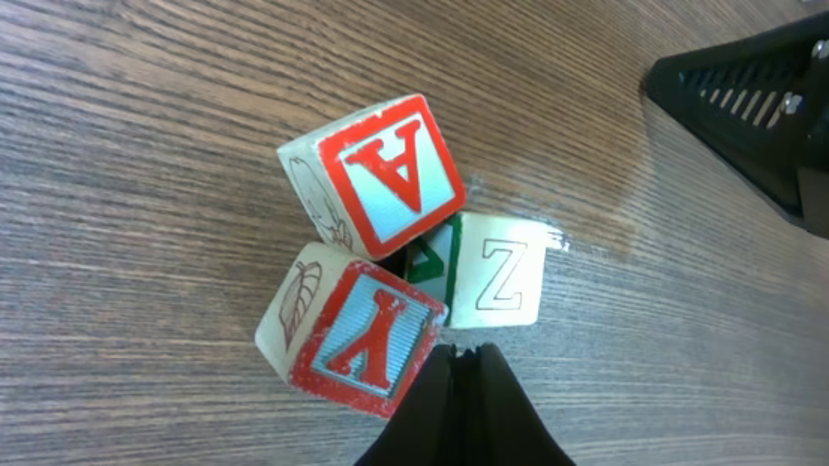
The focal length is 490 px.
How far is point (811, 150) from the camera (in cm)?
12.5
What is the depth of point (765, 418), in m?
0.296
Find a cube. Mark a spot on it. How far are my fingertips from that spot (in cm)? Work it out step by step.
Where the fingertips would meet: pixel (465, 369), depth: about 9.5 cm
Cube: pixel (347, 331), depth: about 10.5 cm
Ahead = object depth - fingertip depth = 10.5 - 9.5 = 1.0 cm
Right of the fingertips: about -2.6 cm
Down from the fingertips: about -0.5 cm
Distance = sqrt(ahead^2 + right^2 + down^2) = sqrt(1.0^2 + (-2.6)^2 + (-0.5)^2) = 2.8 cm
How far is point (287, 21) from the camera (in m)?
0.124
